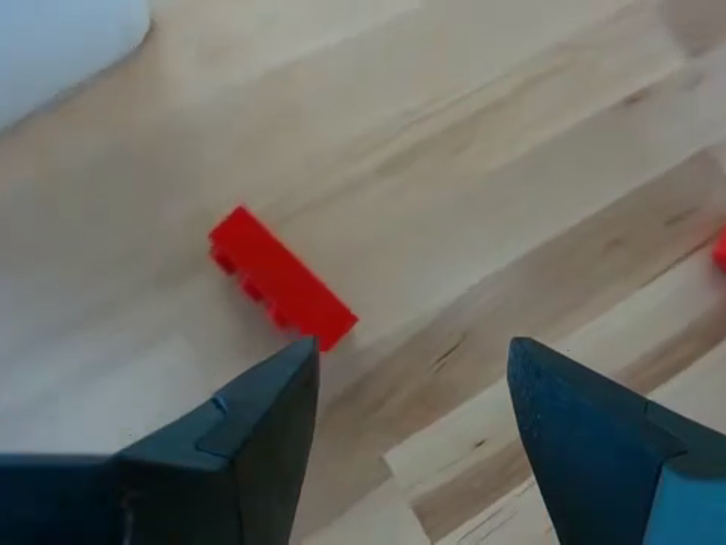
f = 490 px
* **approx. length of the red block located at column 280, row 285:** 7 centimetres
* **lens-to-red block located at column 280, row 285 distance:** 20 centimetres
